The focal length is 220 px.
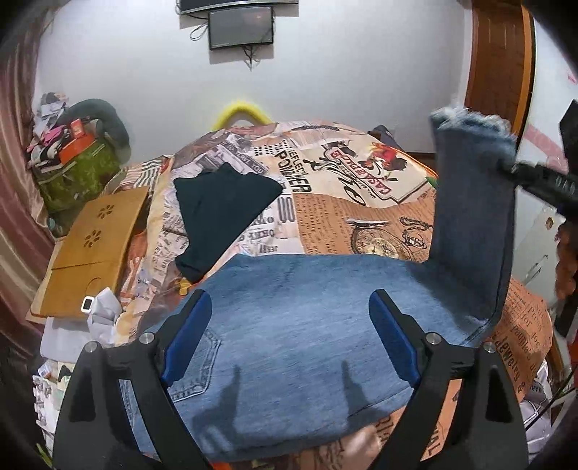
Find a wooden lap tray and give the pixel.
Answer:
(94, 249)

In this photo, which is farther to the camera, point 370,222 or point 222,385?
point 370,222

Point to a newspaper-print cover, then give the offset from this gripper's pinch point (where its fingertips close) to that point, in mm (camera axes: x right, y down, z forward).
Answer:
[343, 202], offset (114, -100, 330)

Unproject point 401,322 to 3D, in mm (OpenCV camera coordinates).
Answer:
(45, 36, 77)

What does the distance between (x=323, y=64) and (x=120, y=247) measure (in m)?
1.589

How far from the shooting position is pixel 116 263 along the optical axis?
432 mm

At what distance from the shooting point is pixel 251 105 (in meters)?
1.349

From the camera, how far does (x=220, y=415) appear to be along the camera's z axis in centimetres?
14.0

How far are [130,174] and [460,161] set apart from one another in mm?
1124

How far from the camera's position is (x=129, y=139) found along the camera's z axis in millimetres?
1217

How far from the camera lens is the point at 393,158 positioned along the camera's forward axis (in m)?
0.640

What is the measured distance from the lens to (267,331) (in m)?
0.217

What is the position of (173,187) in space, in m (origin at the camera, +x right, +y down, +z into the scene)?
(-0.347, -0.135, 0.585)

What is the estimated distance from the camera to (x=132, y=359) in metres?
0.052

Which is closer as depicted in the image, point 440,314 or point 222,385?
point 222,385

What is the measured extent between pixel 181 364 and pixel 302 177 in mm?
480

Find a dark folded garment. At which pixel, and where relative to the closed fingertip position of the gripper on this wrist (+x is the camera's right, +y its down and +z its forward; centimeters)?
(220, 209), offset (-15.8, -8.7, 35.5)

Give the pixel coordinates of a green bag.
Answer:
(75, 173)

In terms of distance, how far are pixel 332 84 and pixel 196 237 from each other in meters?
1.498

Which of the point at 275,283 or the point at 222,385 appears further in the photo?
the point at 275,283

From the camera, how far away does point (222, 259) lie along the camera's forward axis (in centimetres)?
35.3

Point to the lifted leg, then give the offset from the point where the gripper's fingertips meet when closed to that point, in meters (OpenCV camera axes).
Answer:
(473, 202), offset (0.199, -0.068, 0.047)

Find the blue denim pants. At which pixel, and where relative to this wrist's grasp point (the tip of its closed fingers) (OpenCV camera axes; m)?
(289,325), offset (-0.001, 0.064, 0.092)
